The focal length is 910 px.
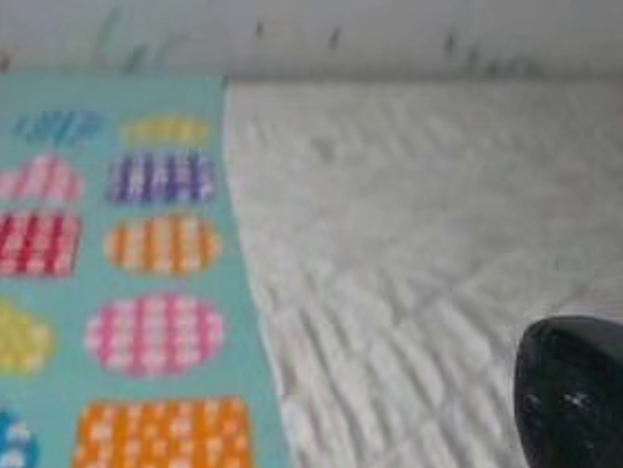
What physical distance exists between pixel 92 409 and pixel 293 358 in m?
0.176

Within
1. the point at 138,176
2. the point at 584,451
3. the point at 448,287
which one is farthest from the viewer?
the point at 138,176

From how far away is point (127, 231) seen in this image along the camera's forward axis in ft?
3.072

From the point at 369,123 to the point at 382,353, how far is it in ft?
1.867

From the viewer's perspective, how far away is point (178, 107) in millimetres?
1269

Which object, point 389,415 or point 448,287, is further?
point 448,287

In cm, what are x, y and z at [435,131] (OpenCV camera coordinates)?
(16.2, -13.5, 125.9)

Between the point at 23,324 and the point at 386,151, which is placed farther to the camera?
the point at 386,151

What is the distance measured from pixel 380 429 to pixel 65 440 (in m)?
0.234

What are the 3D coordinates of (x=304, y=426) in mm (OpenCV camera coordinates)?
(-5, 145, 679)

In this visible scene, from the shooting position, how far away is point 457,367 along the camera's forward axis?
0.763 metres

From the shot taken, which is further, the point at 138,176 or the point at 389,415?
the point at 138,176

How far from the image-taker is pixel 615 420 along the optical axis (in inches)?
3.38

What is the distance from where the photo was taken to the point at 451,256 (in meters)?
0.938

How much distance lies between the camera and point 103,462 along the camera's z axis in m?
0.627

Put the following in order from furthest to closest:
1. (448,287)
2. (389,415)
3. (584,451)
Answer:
1. (448,287)
2. (389,415)
3. (584,451)

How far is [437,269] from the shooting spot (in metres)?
0.912

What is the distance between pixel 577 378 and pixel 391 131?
3.838 feet

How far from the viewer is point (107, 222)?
37.50 inches

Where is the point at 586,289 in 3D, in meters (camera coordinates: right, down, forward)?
(0.254, 0.053, 0.894)

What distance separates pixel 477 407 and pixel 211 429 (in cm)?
20.6

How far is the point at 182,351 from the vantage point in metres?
0.757

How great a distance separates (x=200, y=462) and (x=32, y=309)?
25.4 cm
